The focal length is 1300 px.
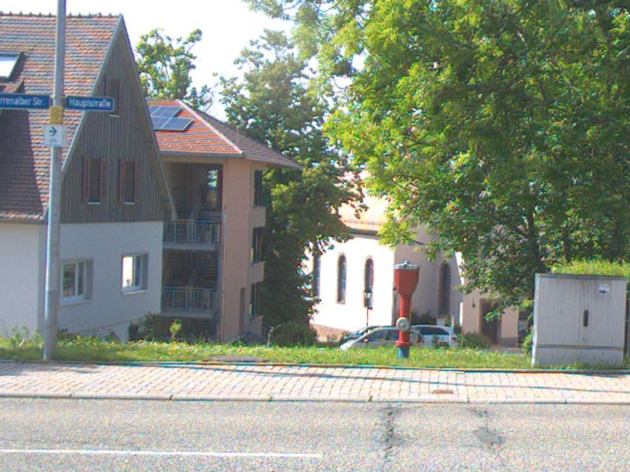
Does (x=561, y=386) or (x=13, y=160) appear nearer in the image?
(x=561, y=386)

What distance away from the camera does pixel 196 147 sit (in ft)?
211

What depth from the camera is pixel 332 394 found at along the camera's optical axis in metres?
13.6

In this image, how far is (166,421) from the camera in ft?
38.4

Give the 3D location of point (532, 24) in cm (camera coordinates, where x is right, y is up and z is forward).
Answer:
(261, 245, 1556)

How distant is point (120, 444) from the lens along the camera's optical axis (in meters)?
10.5

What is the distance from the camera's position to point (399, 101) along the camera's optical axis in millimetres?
17287

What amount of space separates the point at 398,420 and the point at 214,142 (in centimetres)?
5373

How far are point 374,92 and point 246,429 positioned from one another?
6563 mm

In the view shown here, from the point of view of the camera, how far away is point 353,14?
19168 millimetres

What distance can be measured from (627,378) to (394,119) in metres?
6.57

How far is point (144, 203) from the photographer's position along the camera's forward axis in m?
47.7

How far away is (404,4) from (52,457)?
304 inches

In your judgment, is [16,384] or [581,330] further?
[581,330]

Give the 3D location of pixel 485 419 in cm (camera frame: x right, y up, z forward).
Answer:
(157, -162, 1187)

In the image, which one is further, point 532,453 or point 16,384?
point 16,384

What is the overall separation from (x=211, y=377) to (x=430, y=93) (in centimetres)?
406

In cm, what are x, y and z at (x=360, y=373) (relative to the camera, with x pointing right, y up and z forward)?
(53, -152, 1503)

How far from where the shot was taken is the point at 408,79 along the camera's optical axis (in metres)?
15.9

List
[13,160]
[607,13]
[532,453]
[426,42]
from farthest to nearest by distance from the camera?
[13,160]
[607,13]
[426,42]
[532,453]

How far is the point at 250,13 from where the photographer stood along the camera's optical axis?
1923cm

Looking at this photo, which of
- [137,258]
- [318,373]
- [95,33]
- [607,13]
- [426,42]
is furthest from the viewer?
[137,258]

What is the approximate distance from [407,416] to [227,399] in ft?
7.14
